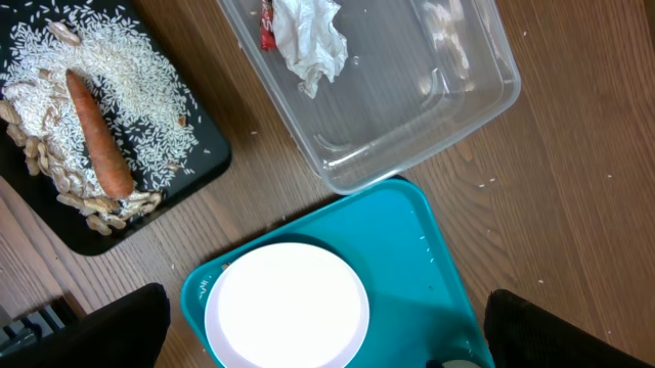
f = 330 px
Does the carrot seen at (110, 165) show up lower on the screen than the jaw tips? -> No
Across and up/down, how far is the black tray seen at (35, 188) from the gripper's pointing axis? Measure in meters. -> 0.289 m left / 0.073 m down
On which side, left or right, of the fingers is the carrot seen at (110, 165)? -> Left
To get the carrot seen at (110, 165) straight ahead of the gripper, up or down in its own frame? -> Down
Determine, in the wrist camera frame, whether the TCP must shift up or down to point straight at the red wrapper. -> Up
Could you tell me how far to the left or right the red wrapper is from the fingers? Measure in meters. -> 0.058 m left
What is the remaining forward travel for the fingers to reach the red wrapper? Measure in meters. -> Approx. 0.277 m
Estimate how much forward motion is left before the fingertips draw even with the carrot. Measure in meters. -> Approx. 0.217 m
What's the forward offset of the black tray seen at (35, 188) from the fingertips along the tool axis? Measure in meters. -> Approx. 0.217 m
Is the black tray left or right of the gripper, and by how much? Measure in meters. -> 0.289 m left
